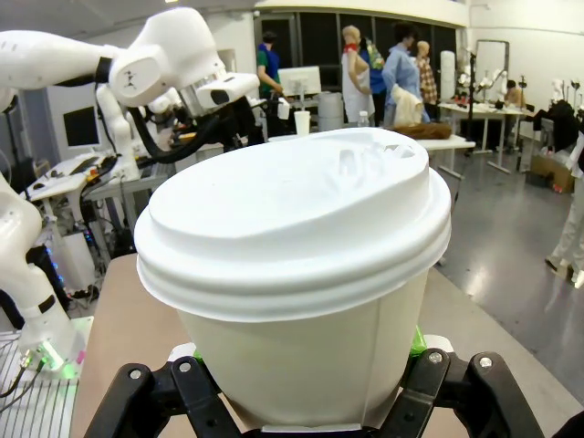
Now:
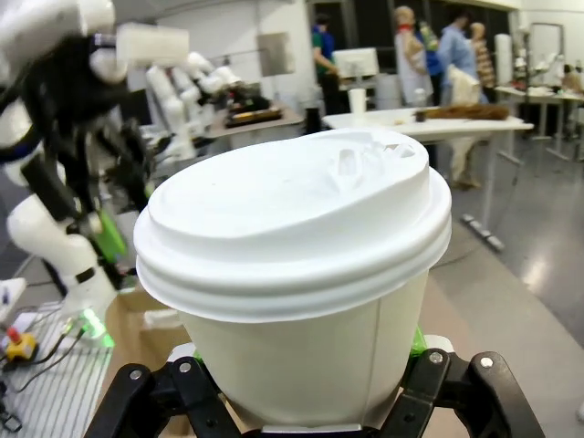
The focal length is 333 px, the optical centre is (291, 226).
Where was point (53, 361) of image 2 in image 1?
[15, 396]
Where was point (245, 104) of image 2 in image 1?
[190, 124]
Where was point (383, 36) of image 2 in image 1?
[328, 54]
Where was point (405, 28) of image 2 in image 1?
[351, 48]
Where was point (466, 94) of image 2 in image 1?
[409, 113]
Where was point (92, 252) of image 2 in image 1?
[48, 279]
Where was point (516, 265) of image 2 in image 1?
[459, 278]
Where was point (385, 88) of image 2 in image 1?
[328, 106]
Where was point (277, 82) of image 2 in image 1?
hidden
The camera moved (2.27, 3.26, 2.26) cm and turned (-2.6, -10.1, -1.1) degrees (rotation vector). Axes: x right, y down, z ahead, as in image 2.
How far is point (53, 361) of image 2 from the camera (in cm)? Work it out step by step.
Same point in image 1: (15, 396)
Lens distortion: too large to triangulate
Estimated depth ≈ 66.2 cm
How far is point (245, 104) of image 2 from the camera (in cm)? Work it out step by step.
Same point in image 1: (190, 124)
Lens distortion: too large to triangulate
Estimated depth ≈ 222.8 cm
